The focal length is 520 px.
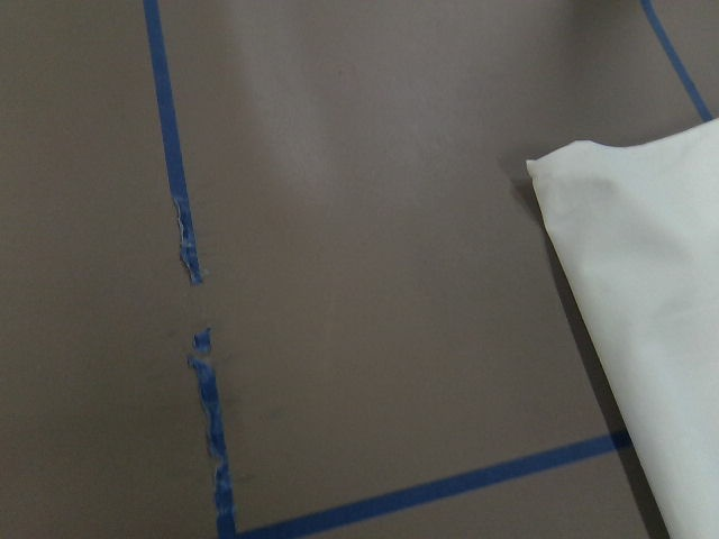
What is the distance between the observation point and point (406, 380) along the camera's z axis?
0.300 m

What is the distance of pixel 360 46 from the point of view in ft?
1.256

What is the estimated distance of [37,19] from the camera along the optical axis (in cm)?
35.5

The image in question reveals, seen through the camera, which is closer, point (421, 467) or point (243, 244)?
point (421, 467)

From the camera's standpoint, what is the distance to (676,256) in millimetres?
353

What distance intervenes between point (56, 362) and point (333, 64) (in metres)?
0.261

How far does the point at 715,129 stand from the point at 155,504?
1.505 feet

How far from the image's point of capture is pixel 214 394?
0.284 meters

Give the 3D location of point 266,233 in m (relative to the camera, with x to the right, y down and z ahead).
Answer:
(-0.057, -0.024, 0.321)

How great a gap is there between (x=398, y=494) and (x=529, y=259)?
0.166m

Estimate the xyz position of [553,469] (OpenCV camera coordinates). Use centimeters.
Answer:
(10.8, 11.1, 29.3)

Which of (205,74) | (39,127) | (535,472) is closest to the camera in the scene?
(535,472)

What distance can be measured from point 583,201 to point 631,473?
0.174m

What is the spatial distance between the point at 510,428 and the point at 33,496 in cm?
25.2

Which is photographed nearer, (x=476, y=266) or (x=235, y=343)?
(x=235, y=343)

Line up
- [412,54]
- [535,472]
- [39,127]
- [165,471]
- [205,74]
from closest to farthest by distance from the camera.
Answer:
1. [165,471]
2. [535,472]
3. [39,127]
4. [205,74]
5. [412,54]

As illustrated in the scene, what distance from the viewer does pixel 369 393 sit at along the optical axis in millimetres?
295

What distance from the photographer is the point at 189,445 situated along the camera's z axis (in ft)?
0.896

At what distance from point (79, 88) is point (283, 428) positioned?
0.256 m

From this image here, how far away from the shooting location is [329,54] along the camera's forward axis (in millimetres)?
377

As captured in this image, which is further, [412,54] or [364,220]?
[412,54]

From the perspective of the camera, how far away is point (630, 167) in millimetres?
375

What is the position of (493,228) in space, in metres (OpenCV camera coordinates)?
(0.088, -0.029, 0.343)
